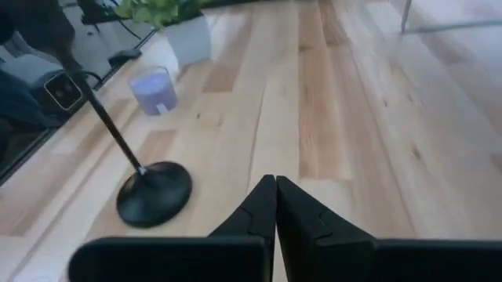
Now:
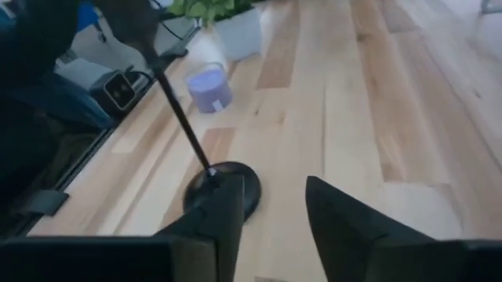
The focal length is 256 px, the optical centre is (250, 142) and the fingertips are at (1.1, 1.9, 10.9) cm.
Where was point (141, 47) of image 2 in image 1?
[55, 53]
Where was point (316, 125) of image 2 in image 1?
[250, 128]
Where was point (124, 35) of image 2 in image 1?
[39, 43]
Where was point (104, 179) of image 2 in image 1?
[41, 180]
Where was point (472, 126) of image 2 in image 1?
[377, 131]
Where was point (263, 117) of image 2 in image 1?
[203, 120]
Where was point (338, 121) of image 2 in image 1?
[270, 124]
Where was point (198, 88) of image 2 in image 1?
[142, 90]
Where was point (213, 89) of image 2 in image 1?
[157, 92]
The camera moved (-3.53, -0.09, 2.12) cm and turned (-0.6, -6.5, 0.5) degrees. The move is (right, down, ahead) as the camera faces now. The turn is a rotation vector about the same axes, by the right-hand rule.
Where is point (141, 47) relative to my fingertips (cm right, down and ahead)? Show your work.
In image 1: (55, 53)
Lens distortion: small
Without the rotation = (55, 53) rotated by (0.6, 6.5, -0.5) degrees = (96, 58)
Shift in x = 96 - 141 = -45 px
Pixels from centre = 96 - 250 = -154 px
Depth = (focal length * move right - pixels from centre * move ahead) / shift = (256 * (-3.53) - (-154) * 2.12) / (-45) = (-903.68 - (-326.48)) / (-45) = -577.2 / (-45) = 12.8 cm
Right of the camera = (x - centre x) * depth / focal length = (141 - 250) * 12.8 / 256 = -5.5 cm
Down from the camera = (y - centre y) * depth / focal length = (47 - 142) * 12.8 / 256 = -4.8 cm
From the fingertips = (right, down, depth) - fingertips = (-5.5, -4.8, 12.8) - (1.1, 1.9, 10.9) = (-6.6, -6.7, 1.9) cm
Would the fingertips close on that exact spot? no
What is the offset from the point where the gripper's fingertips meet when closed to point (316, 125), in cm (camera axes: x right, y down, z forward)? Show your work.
In image 1: (250, 128)
Lens distortion: small
Without the rotation = (250, 128) rotated by (0.6, 6.5, -0.5) degrees = (279, 125)
Shift in x = 279 - 316 = -37 px
Pixels from centre = 279 - 250 = 29 px
Depth = (focal length * move right - pixels from centre * move ahead) / shift = (256 * (-3.53) - 29 * 2.12) / (-37) = (-903.68 - 61.48) / (-37) = -965.16 / (-37) = 26.1 cm
Right of the camera = (x - centre x) * depth / focal length = (316 - 250) * 26.1 / 256 = 6.7 cm
Down from the camera = (y - centre y) * depth / focal length = (125 - 142) * 26.1 / 256 = -1.7 cm
From the fingertips = (right, down, depth) - fingertips = (6.7, -1.7, 26.1) - (1.1, 1.9, 10.9) = (5.6, -3.6, 15.2) cm
Would the fingertips close on that exact spot? no
